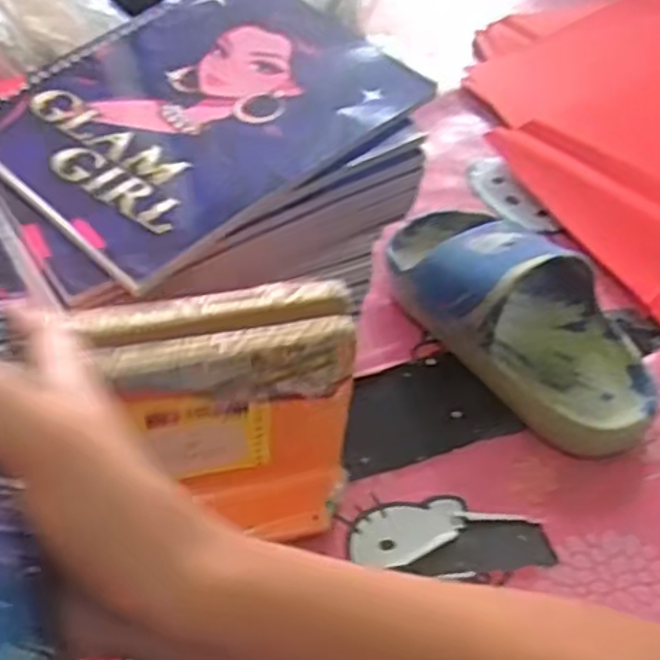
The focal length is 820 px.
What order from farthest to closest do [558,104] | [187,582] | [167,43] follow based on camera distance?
1. [558,104]
2. [167,43]
3. [187,582]

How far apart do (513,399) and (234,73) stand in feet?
0.73

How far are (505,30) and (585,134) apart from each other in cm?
11.3

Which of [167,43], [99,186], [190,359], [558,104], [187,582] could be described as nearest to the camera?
[187,582]

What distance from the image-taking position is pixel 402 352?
19.17 inches

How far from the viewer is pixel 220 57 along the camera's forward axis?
0.45 metres

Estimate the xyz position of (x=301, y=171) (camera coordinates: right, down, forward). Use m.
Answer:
(-0.015, -0.072, 0.400)

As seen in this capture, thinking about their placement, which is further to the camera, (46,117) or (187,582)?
(46,117)

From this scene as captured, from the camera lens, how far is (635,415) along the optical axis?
0.45 metres

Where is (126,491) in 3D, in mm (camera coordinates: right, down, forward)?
(-55, 43, 214)

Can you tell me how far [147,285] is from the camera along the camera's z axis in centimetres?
35.5

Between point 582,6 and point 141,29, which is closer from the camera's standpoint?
point 141,29

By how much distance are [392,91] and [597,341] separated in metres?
0.18

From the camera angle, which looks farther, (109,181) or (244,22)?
(244,22)

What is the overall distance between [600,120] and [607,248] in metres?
0.12

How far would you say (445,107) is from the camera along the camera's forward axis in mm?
634

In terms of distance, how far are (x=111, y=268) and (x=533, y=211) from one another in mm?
309

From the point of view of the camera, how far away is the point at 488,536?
41.6 cm

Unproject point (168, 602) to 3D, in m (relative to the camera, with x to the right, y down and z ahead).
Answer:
(-0.045, 0.076, 0.218)

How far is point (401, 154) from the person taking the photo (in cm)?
43.5

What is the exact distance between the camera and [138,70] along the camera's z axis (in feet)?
1.44

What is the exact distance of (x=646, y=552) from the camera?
0.42 m

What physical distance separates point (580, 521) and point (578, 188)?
24.2 cm
